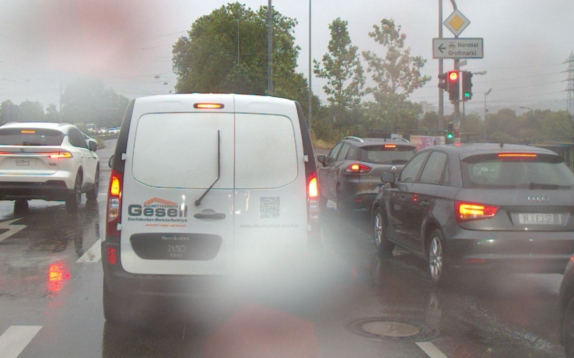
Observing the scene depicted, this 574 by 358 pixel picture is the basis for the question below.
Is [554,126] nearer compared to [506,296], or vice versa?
[506,296]

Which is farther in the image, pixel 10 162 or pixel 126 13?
pixel 10 162

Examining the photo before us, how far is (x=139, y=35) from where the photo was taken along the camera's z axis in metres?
5.67

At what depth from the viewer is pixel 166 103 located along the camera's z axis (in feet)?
18.8

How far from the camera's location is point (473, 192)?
756 cm

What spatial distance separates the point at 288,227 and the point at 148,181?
1.10 meters

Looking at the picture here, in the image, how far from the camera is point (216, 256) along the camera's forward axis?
5700 millimetres

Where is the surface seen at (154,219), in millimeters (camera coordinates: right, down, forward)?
(-988, 285, 5701)

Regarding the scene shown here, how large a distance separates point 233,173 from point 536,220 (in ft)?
11.0

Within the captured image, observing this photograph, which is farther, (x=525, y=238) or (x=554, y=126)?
(x=554, y=126)

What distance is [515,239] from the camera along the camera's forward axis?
24.4ft

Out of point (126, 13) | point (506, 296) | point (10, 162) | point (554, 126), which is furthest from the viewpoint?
point (554, 126)

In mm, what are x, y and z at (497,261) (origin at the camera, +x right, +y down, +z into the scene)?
(1964, 735, 7418)

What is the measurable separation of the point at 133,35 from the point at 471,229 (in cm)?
376

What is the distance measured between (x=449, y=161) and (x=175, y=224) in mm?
3182

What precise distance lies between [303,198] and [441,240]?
2.55 meters

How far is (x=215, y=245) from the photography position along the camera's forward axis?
5.75 meters

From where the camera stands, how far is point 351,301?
229 inches

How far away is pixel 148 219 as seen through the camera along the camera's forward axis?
5720 mm

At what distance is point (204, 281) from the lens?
574cm

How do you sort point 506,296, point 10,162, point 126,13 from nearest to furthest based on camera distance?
point 126,13, point 506,296, point 10,162

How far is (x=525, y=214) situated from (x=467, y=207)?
54 cm

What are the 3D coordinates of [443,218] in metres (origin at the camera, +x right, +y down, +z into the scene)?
(1.53, 0.36, 7.71)
